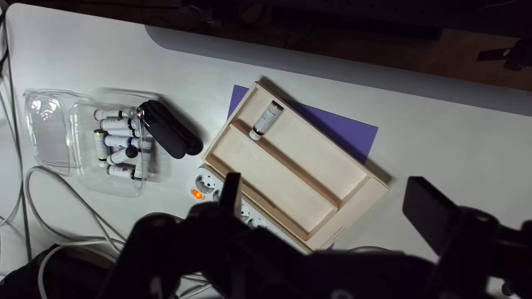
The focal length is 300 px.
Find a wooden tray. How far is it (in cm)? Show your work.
Location: (313, 189)
Edges: (227, 121), (353, 222)
Size in the image = sqrt((353 - 227)**2 + (222 - 121)**2) = 161 px
Physical size ~ 28.6 cm
Distance from the camera = focal length * physical size / size in the image = 300 * 28.6 / 161 = 53.3 cm
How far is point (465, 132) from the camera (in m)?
0.47
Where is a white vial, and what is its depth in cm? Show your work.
Location: (272, 112)
Edges: (252, 139), (278, 104)
Size in the image = sqrt((278 - 252)**2 + (139 - 104)**2) = 44 px
Physical size ~ 7.8 cm
Distance from the camera = focal length * physical size / size in the image = 300 * 7.8 / 44 = 53.2 cm
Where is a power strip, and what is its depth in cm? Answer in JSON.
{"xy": [204, 184], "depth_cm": 58.8}
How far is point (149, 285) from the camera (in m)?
0.08
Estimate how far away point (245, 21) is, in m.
1.29
